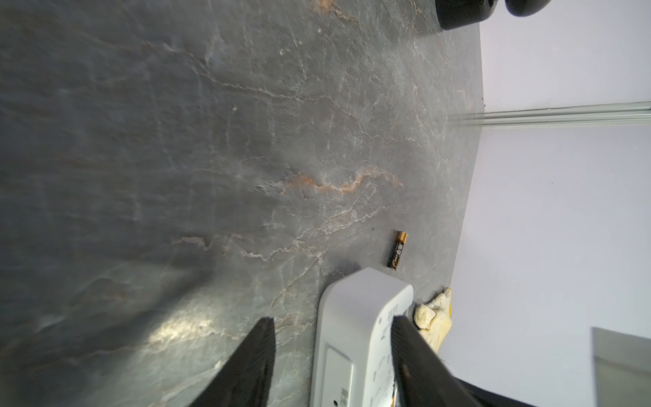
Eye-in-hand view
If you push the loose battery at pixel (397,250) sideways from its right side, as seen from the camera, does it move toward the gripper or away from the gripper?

toward the gripper

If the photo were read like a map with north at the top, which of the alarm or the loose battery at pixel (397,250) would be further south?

the alarm

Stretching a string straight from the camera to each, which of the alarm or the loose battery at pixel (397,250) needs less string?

the alarm

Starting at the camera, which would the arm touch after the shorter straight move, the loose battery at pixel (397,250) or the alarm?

the alarm

